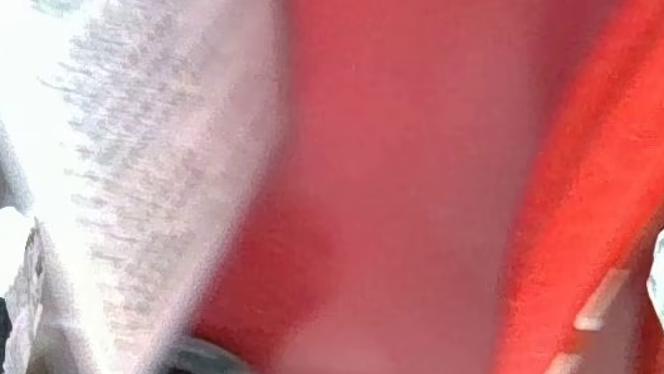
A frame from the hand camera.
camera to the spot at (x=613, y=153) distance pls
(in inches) It's roughly 6.0 inches from the lens.
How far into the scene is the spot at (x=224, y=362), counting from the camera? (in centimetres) Close to 33.6 centimetres.
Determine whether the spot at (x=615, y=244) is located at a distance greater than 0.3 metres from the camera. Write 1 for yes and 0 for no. 0
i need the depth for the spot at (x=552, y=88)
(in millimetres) Roughly 257 millimetres.
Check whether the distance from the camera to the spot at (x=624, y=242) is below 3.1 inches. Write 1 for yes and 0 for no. 0
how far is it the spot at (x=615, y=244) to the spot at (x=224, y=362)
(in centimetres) It comes to 21.4 centimetres.
